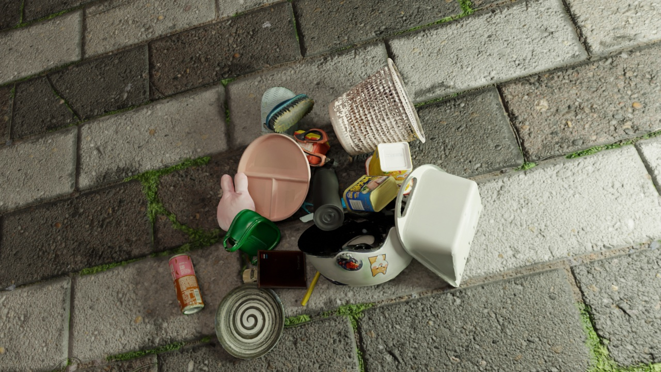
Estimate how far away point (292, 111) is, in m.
1.212
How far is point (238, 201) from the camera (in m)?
1.222
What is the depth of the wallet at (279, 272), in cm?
116.6
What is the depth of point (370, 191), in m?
1.058
